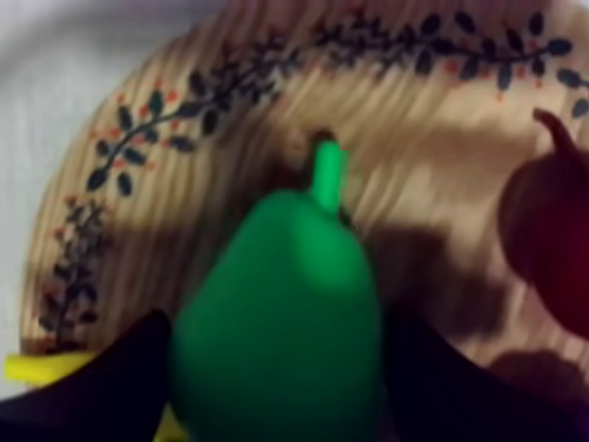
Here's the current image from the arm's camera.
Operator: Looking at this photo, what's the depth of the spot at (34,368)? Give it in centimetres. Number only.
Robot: 13.8
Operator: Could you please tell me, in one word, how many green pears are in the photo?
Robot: One
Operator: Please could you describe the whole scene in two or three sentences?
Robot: A green pear-shaped object with a bright green stem sits between two dark gripper fingers, above a wooden surface decorated with dark leaves and small red dots. A dark red object with a stem is at the right, and part of something yellow shows at the lower left. A pale surface is visible beyond the curved edge of the wood.
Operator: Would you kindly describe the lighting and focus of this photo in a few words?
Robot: Dim, shadowy and blurry
